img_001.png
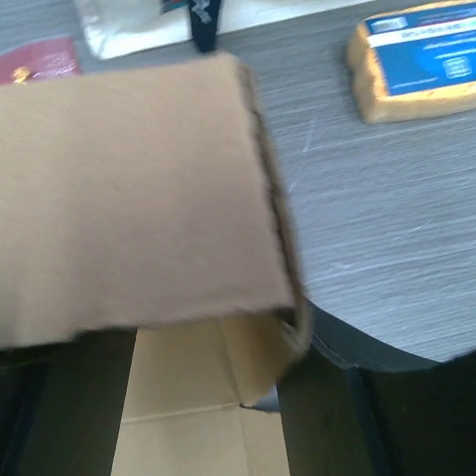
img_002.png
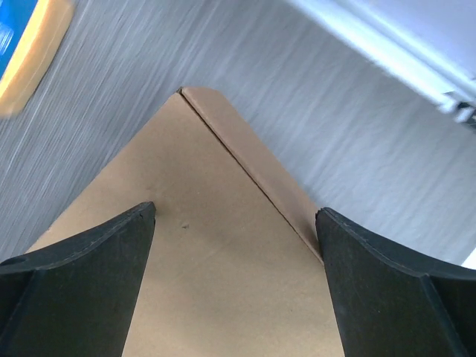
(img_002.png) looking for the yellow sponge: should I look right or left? left
